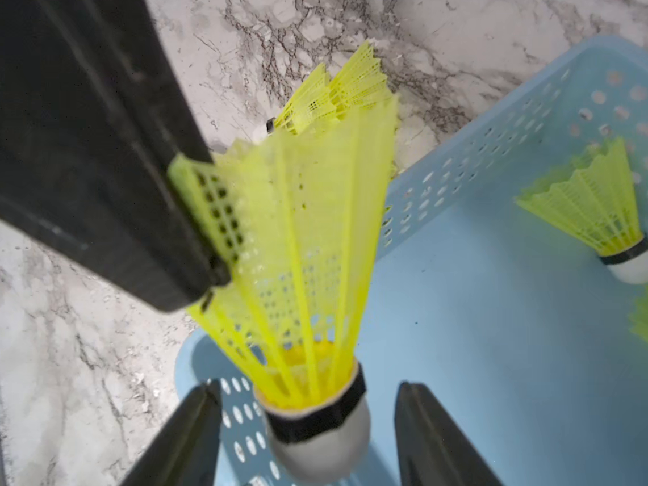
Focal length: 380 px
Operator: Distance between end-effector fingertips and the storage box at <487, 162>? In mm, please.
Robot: 215mm
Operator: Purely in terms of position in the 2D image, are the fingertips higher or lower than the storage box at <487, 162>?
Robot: lower
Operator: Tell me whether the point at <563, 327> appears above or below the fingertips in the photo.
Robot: above
